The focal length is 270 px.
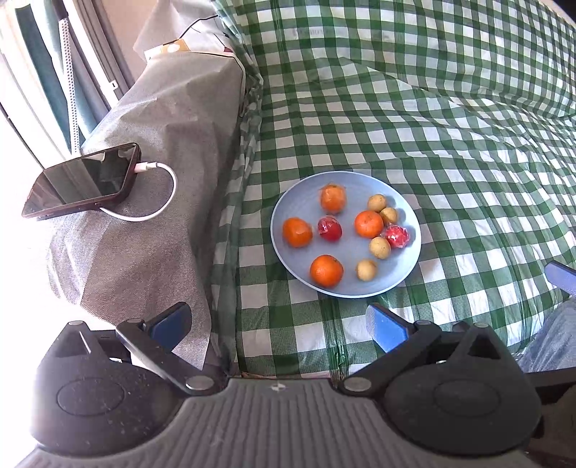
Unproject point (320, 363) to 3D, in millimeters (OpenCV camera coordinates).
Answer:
(45, 135, 273)

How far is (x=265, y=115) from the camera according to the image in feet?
1.729

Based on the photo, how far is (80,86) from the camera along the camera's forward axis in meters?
0.513

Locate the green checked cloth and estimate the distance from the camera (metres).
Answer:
[432,144], 0.443 metres

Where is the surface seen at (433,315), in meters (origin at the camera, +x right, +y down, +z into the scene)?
(0.187, 0.092, 0.280)

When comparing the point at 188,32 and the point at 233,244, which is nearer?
the point at 233,244

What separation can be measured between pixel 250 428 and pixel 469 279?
1.191ft

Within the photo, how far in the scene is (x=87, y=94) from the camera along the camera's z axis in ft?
1.865

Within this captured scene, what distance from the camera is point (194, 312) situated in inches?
9.54

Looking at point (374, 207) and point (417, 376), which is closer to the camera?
point (417, 376)

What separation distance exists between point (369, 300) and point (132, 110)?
1.278ft

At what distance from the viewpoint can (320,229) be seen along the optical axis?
0.334 metres

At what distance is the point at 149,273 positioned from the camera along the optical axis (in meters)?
0.217

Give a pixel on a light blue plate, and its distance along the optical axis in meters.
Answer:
[288, 212], 0.361 meters

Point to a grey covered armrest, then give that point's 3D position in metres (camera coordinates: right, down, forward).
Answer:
(155, 187), at (-0.119, -0.050, 0.232)

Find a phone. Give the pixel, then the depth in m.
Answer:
(81, 180), 0.216 m

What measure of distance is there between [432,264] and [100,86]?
88.3cm

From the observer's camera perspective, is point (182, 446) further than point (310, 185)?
No

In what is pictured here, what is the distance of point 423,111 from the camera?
0.502m

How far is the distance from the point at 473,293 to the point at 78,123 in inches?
38.72

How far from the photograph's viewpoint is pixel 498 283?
0.932 ft
